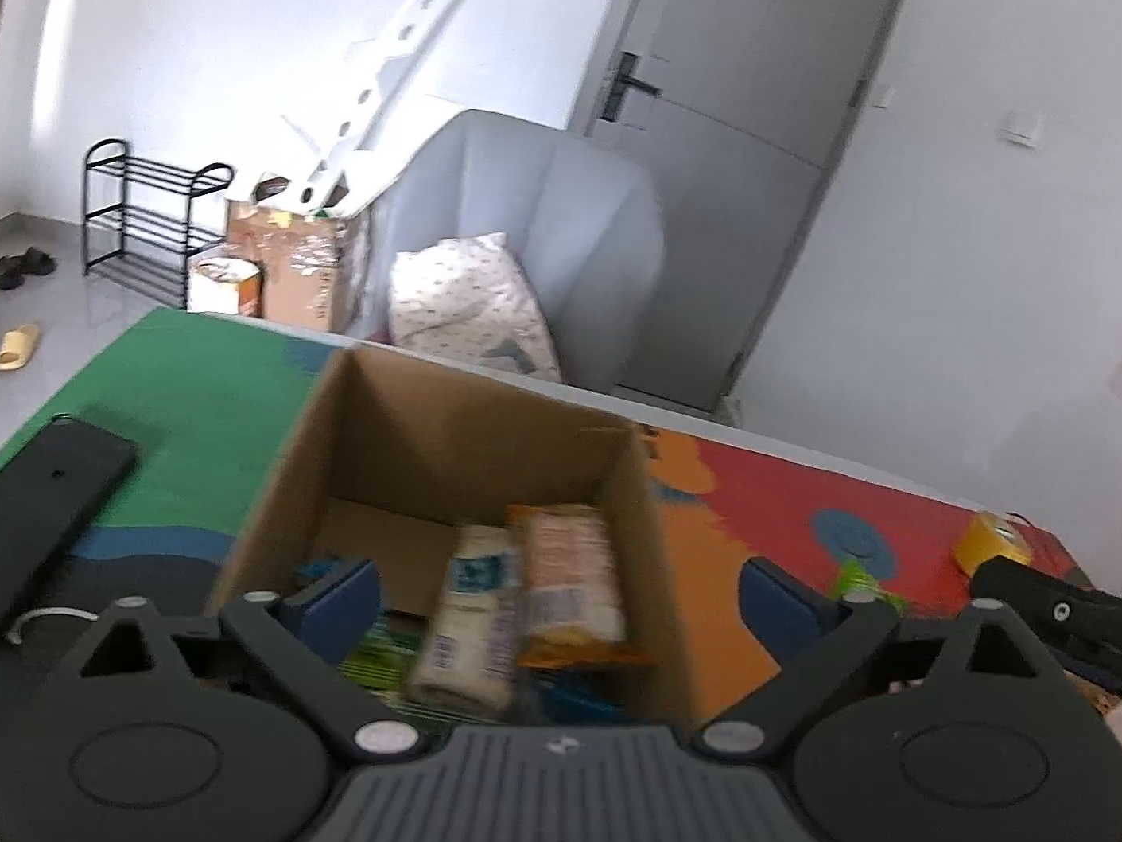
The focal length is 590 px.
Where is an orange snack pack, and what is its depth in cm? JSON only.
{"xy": [568, 582], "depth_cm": 23.2}
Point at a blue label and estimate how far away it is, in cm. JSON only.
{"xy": [476, 574], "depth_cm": 26.8}
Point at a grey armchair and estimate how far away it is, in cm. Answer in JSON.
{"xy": [568, 224], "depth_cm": 98.3}
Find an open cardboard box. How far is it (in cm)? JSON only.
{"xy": [647, 527], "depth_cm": 25.1}
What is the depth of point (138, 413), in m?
0.322
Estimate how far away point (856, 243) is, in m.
1.516
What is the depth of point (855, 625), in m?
0.085
